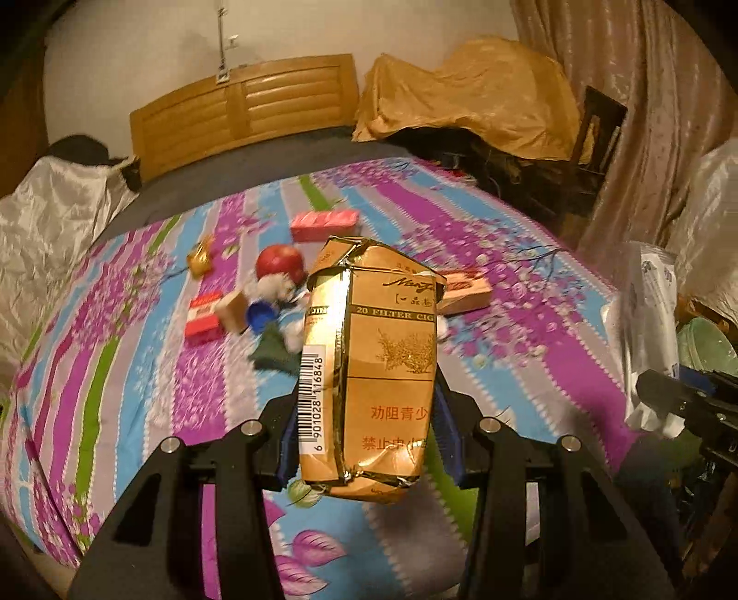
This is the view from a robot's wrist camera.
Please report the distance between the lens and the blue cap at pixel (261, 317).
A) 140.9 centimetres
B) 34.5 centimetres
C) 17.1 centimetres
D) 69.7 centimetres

B) 34.5 centimetres

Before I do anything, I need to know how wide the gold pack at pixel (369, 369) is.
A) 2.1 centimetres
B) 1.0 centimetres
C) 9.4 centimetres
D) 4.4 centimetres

D) 4.4 centimetres

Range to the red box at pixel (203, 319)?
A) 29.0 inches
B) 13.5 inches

B) 13.5 inches

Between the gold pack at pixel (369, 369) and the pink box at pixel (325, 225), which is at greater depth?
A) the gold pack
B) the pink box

B) the pink box

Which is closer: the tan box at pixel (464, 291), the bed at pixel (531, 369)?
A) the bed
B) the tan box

A) the bed

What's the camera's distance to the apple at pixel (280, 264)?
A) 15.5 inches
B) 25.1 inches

A) 15.5 inches

